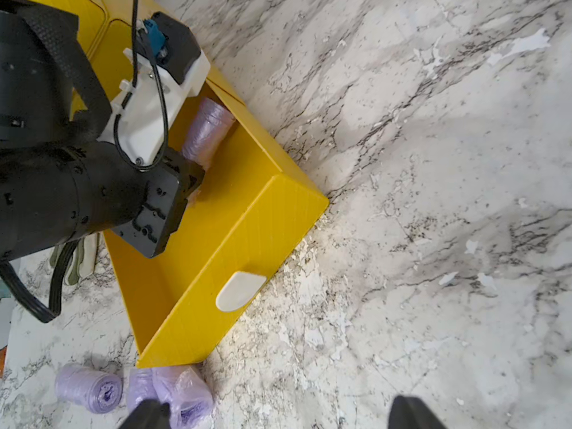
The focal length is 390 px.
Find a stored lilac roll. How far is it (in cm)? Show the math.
Pixel: (183, 389)
Edges: (171, 366), (197, 423)
Span in pixels = √((197 - 171)² + (423 - 366)²) = 63 px
Real span ≈ 4.9 cm
Depth = focal length × real span / span in pixels = 390 × 4.9 / 63 = 30.3 cm
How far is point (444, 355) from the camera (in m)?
0.222
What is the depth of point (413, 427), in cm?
8.1
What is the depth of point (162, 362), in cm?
31.1
